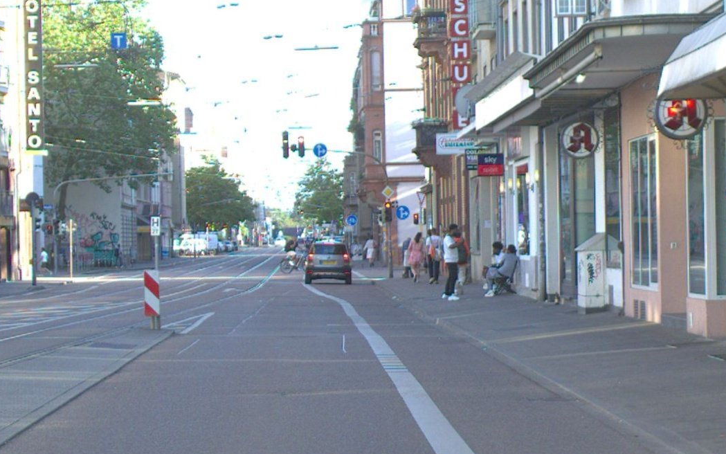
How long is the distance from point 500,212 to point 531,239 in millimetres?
10162

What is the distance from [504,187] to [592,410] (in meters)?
48.6

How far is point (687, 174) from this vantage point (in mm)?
32950

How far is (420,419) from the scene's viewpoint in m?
19.5

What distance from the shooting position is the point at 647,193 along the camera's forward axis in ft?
121

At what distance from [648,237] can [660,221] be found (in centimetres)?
139

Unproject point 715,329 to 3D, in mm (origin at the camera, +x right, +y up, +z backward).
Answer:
(4480, -1284, -30042)

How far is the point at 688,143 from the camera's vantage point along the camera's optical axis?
32.9 meters

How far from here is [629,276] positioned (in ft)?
130

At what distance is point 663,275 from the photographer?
116 ft

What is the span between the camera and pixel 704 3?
3074cm

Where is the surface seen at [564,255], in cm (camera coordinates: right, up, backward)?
(422, -60, -4968)

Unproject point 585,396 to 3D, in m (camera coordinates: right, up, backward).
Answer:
(2.10, -1.59, -22.32)

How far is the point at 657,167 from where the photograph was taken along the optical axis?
1383 inches

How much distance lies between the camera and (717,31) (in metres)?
26.8
